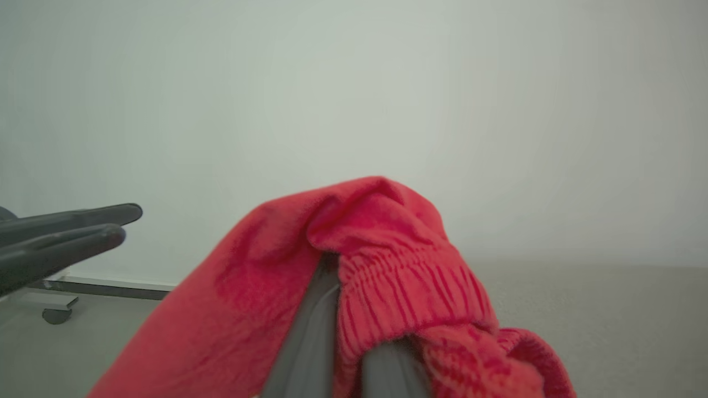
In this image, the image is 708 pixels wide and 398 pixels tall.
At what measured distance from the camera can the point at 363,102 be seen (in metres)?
0.636

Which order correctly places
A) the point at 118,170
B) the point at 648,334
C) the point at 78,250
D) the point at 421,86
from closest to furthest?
the point at 78,250 < the point at 648,334 < the point at 421,86 < the point at 118,170

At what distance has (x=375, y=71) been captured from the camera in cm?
61.6

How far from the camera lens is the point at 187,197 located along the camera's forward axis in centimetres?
72.7

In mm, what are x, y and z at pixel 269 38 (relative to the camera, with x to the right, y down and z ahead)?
(-183, -347, 606)

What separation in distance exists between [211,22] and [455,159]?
62.4 cm

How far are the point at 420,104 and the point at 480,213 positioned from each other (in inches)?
12.38

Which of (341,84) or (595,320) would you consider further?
(341,84)

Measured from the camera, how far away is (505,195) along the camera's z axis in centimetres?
68.2

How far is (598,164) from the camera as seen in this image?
2.116 ft

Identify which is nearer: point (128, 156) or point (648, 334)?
point (648, 334)

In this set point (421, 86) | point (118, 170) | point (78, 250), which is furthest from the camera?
point (118, 170)

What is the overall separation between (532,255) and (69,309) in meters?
1.319

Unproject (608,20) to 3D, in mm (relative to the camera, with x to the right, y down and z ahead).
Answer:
(529, -373, 557)

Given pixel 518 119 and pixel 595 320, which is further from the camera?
pixel 518 119

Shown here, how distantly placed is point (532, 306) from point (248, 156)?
2.150 feet

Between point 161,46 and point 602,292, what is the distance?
960 millimetres

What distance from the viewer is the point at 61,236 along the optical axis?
14.2 cm

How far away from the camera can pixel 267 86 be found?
2.088 feet

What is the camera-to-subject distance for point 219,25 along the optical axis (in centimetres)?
60.3

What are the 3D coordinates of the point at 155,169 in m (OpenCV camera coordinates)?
(-0.520, -0.077, 0.707)

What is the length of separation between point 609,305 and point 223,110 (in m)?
0.809

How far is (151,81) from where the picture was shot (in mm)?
644
